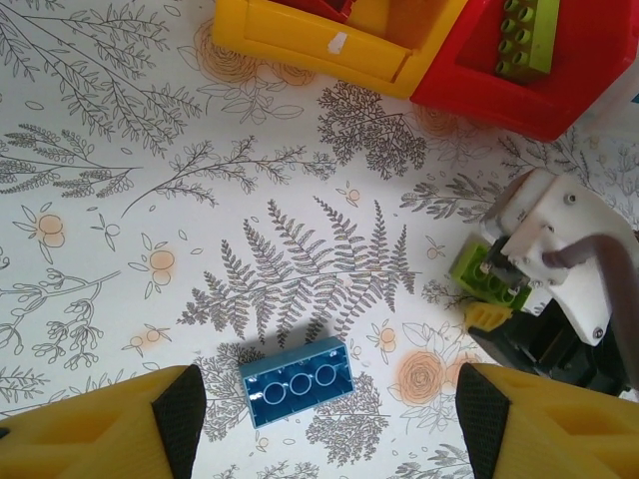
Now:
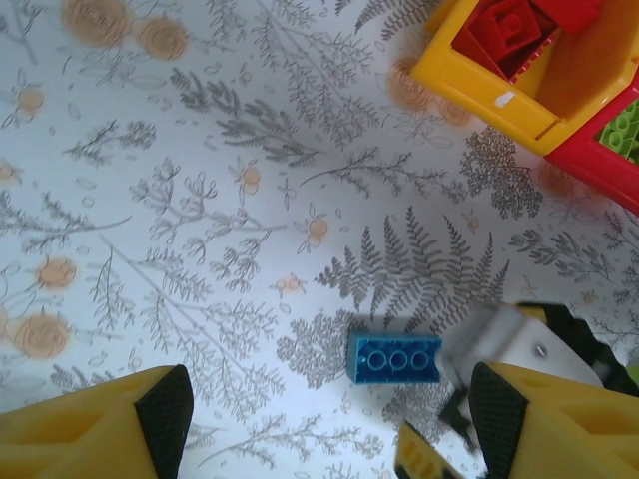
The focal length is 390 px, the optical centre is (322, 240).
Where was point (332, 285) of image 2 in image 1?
[202, 321]
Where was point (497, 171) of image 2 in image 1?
[365, 127]
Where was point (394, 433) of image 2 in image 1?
[327, 451]
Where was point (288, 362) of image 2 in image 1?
hidden
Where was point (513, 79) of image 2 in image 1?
[346, 12]
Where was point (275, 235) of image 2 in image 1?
[108, 286]
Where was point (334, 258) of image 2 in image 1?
[195, 290]
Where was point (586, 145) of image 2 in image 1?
[449, 72]
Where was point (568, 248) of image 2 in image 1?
[468, 191]
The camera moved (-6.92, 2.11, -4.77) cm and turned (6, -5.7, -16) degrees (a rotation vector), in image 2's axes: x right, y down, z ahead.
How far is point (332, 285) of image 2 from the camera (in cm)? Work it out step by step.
In image 1: (202, 321)
Lens distortion: small
With the camera's turn undone = (202, 321) rotated by (-6, 5.7, 16) degrees = (218, 330)
Shift in x = 218 - 332 = -114 px
Pixels from centre = 218 - 322 = -104 px
Depth = (focal length * move right - pixels from centre * move ahead) / shift = (390 * (-6.92) - (-104) * (-4.77)) / (-114) = (-2698.8 - 496.08) / (-114) = -3194.88 / (-114) = 28.0 cm
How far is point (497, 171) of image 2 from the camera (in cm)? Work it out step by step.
In image 1: (365, 127)
Lens distortion: small
With the camera's turn undone = (365, 127) rotated by (-6, 5.7, 16) degrees = (427, 189)
Shift in x = 427 - 497 = -70 px
Pixels from centre = 427 - 322 = 105 px
Depth = (focal length * move right - pixels from centre * move ahead) / shift = (390 * (-6.92) - 105 * (-4.77)) / (-70) = (-2698.8 - (-500.85)) / (-70) = -2197.95 / (-70) = 31.4 cm
